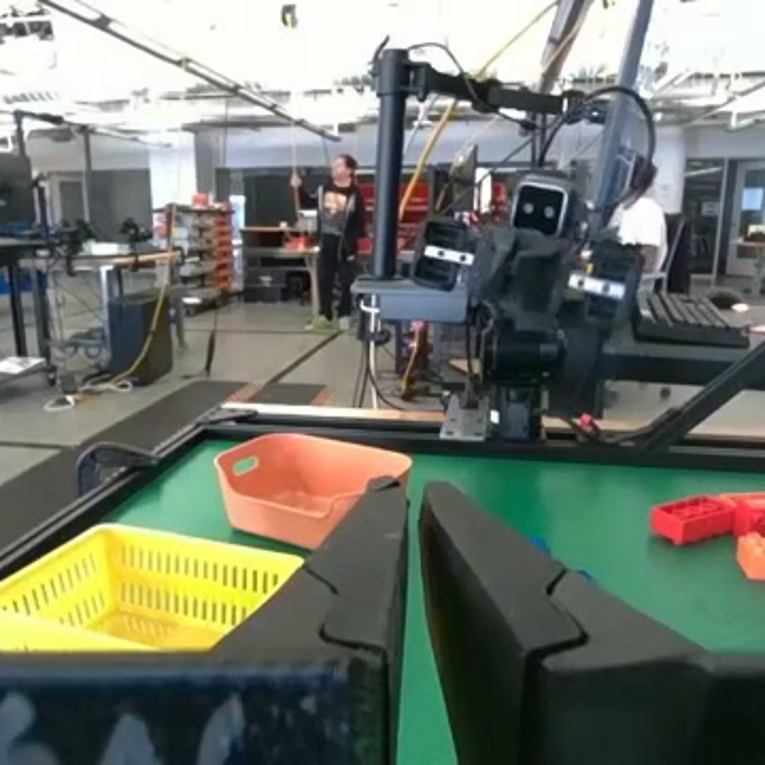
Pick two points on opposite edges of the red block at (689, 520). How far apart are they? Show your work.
Physical span ≈ 7.2 cm
Edges: (651, 528), (734, 512)
Apparent span = √((734 - 651)² + (528 - 512)²) = 85 px
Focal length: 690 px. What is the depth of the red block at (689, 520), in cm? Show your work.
Distance = focal length · physical span / apparent span = 690 · 7.2 / 85 = 58.4 cm
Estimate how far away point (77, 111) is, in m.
5.231
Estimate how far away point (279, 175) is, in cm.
548.6
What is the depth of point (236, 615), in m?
0.441
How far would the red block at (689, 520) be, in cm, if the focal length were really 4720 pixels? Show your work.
Distance = focal length · physical span / apparent span = 4720 · 7.2 / 85 = 399.8 cm
